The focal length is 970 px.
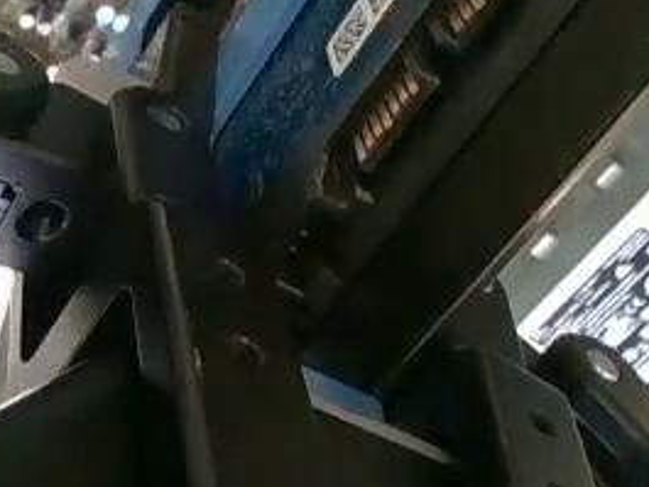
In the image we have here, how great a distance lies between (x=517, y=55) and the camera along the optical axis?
0.096 meters

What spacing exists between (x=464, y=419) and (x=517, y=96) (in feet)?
0.110

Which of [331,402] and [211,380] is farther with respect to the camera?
[331,402]

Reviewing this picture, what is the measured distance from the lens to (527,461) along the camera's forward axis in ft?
0.309

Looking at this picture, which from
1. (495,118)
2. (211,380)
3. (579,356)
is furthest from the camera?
(579,356)

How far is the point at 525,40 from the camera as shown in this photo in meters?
0.095

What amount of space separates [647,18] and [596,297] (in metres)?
0.309

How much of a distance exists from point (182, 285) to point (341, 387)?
0.111 ft

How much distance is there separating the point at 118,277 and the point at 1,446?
0.025 meters

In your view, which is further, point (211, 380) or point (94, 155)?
point (94, 155)

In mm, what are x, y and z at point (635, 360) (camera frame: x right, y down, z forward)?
(125, 47, 412)

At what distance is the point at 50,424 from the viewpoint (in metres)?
0.078

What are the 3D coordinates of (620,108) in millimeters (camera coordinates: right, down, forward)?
(29, -13, 97)

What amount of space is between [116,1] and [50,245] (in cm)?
36.7

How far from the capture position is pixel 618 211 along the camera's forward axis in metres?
0.372

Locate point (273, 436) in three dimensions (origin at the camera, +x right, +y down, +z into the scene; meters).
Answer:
(-0.004, 0.015, 0.078)

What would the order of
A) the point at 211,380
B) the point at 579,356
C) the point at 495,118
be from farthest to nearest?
the point at 579,356
the point at 495,118
the point at 211,380

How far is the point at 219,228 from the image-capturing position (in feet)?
0.325

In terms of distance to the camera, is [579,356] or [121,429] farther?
[579,356]

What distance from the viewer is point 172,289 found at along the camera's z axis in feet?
0.283

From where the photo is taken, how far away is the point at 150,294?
0.289 ft

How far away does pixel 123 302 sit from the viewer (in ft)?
0.312

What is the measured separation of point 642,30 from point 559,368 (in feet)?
0.153
